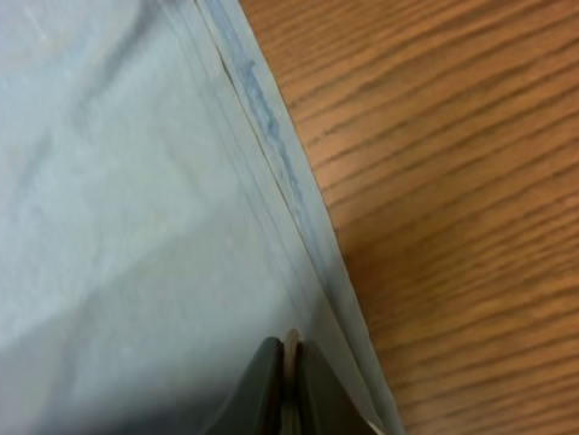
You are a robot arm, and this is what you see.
Question: How far from the camera would you say pixel (x=298, y=152) is (inches)? Return JSON.
Answer: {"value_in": 7.1}

Question: please estimate depth for pixel (x=205, y=233)
Use inches. Return JSON.
Answer: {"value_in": 7.4}

Question: Give me the depth of pixel (x=106, y=232). Use inches. Return JSON.
Answer: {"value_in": 7.6}

Question: What's the z-distance of pixel (x=39, y=214) from the camera (inches)? Return JSON.
Answer: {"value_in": 7.8}

Question: Is it pixel (x=543, y=323) or pixel (x=16, y=302) that's closer to the camera? Return JSON.
Answer: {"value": "pixel (x=543, y=323)"}

Question: depth from camera for pixel (x=112, y=74)
Use inches. Return JSON.
Answer: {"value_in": 7.6}

